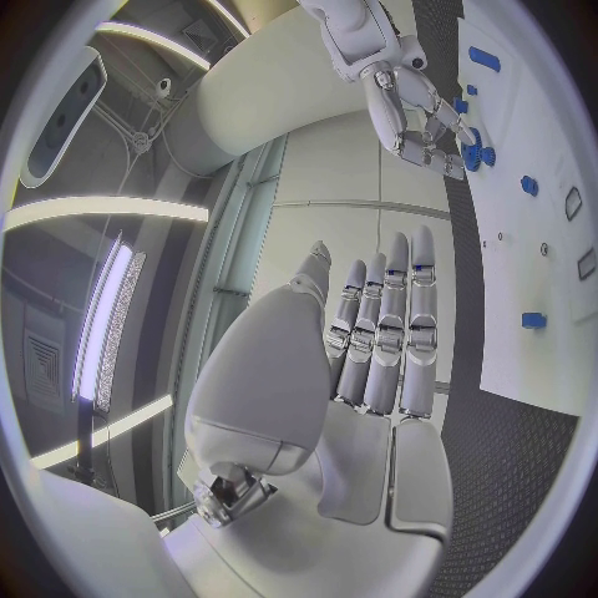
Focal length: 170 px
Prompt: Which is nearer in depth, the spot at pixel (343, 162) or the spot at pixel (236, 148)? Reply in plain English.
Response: In this photo, of the spot at pixel (343, 162) and the spot at pixel (236, 148), the one closer to the camera is the spot at pixel (343, 162).

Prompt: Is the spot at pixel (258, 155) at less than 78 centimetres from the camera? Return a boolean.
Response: false

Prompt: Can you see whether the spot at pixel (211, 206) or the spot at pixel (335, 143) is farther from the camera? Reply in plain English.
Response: As for the spot at pixel (211, 206) and the spot at pixel (335, 143), the farther away is the spot at pixel (211, 206).

